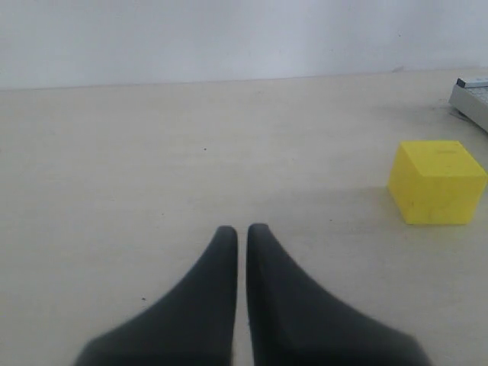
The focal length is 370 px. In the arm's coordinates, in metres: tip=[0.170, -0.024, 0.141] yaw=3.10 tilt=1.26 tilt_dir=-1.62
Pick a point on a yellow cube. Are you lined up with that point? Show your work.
Yellow cube: pixel (438, 184)
Going straight down, the gripper lands: below the image
Offset right in the image: about 0.179 m
Offset up in the image: about 0.186 m
Image right, in the arm's axes = (cos(yaw), sin(yaw)) = (cos(3.10), sin(3.10)) = (-0.999, 0.042)
Image up, in the arm's axes = (-sin(yaw), cos(yaw)) = (-0.042, -0.999)
Move = offset right * image right + offset up * image up = 0.179 * (-0.999, 0.042) + 0.186 * (-0.042, -0.999) = (-0.187, -0.178) m
New position = tip + move = (0.170, -0.024) + (-0.187, -0.178) = (-0.017, -0.202) m
Length of the move = sqrt((-0.187)^2 + (-0.178)^2) = 0.258 m
Lined up (within 0.02 m)? 0.258 >= 0.02, so no
